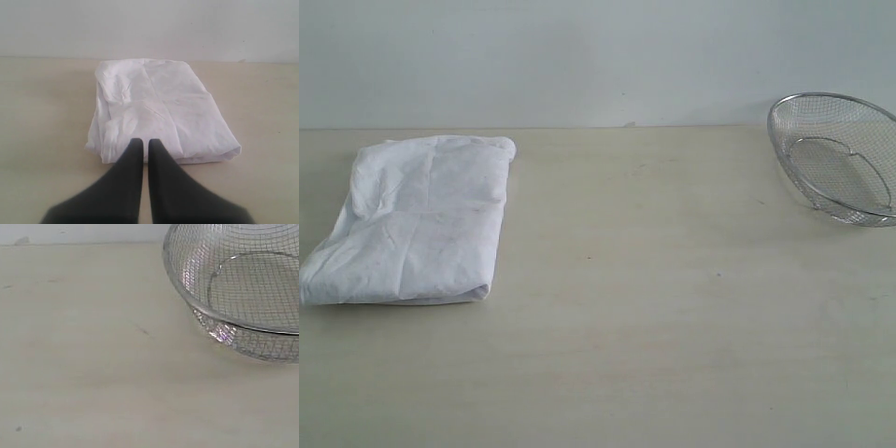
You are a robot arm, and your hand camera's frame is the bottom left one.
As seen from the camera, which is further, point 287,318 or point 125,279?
point 125,279

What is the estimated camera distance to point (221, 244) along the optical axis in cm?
60.5

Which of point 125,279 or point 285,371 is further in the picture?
point 125,279

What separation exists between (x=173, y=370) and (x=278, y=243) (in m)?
0.26

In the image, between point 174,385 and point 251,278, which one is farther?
point 251,278

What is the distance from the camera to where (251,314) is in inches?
19.68

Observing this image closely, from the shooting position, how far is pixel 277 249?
60.9 cm

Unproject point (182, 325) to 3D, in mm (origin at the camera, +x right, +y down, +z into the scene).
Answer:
(32, -9, 500)

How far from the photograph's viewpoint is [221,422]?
15.09 inches

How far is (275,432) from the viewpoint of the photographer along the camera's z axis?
14.63 inches

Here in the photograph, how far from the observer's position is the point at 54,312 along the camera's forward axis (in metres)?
0.53

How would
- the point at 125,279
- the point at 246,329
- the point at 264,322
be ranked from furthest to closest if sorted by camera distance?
the point at 125,279, the point at 264,322, the point at 246,329

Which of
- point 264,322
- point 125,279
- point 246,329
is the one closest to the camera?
point 246,329

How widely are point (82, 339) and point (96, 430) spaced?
5.08 inches

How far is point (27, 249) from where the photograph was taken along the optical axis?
0.68m

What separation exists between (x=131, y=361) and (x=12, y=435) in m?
0.13

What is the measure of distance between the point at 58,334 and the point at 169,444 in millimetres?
188

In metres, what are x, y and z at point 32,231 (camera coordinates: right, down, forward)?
(-0.157, -0.139, 0.681)

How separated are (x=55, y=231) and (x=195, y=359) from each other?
12.69 inches

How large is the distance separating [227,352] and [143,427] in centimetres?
12.1

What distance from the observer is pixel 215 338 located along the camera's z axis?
1.570ft

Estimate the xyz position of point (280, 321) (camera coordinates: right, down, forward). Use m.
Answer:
(0.125, -0.014, 0.490)

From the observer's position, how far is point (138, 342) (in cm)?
48.0
